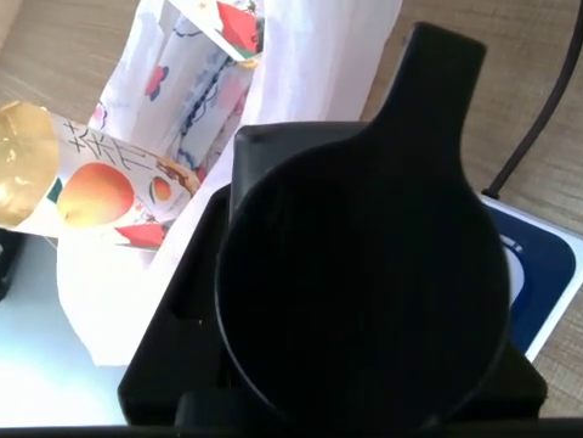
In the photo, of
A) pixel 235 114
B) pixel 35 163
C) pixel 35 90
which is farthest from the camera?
pixel 35 90

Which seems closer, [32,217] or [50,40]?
[32,217]

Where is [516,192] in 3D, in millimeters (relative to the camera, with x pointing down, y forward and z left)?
(-14, 217, -119)

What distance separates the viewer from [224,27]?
0.860ft

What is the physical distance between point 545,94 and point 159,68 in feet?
0.903

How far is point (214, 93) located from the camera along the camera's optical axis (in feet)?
1.050

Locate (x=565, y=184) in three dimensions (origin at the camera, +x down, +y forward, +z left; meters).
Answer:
(-0.018, 0.208, -0.138)

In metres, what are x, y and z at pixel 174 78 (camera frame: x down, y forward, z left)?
(-0.117, 0.325, 0.098)

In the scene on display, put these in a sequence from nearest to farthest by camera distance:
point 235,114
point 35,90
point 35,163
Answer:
point 35,163 < point 235,114 < point 35,90

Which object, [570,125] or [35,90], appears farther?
[35,90]

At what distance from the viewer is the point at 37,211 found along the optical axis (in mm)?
200

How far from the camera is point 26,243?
1.517 meters

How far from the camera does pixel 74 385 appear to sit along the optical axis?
1.267 metres

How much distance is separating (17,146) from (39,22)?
387mm

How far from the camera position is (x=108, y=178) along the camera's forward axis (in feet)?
0.724

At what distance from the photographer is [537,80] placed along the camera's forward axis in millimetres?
223

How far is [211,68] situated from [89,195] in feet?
0.543

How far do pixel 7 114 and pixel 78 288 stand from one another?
110 millimetres

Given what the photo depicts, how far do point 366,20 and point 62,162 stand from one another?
198mm

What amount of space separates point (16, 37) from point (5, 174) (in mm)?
427

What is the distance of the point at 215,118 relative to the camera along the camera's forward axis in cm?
31.6

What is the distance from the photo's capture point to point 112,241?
0.251 m
